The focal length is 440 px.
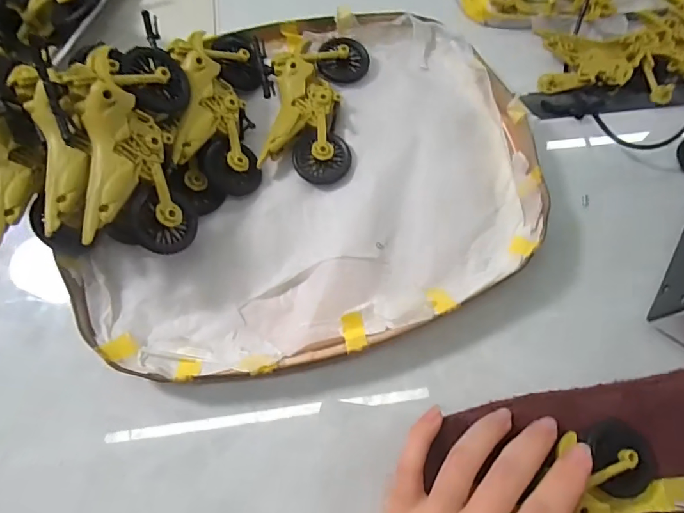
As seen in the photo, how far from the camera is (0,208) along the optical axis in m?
0.236

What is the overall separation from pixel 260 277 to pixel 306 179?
7.4cm

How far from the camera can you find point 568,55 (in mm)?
332

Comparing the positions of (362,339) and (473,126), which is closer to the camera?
(362,339)

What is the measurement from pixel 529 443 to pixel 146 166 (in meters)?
0.251

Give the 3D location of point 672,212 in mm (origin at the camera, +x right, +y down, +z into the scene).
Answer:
(225, -30, 291)

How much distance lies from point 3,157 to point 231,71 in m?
0.139

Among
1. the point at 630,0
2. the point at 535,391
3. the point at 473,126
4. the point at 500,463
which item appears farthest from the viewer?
the point at 630,0

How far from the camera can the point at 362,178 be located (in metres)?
0.300

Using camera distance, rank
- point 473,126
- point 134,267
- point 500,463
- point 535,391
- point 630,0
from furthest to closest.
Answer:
point 630,0, point 473,126, point 134,267, point 535,391, point 500,463

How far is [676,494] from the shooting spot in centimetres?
22.9

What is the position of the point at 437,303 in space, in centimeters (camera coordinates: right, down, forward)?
(5.8, 2.8, 26.5)

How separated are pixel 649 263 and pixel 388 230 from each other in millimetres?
171

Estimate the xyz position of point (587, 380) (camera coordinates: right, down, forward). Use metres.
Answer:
(0.145, 0.073, 0.255)

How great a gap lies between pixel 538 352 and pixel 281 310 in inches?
6.22

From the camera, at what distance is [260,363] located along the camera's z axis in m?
0.252

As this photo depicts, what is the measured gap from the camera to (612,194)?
0.304 m

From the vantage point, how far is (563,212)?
299 mm

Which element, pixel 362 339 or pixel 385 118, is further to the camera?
pixel 385 118

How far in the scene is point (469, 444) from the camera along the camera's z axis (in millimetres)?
222

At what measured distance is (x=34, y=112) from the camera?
0.241 metres

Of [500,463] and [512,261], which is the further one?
[512,261]

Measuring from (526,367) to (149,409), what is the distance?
21.8 cm
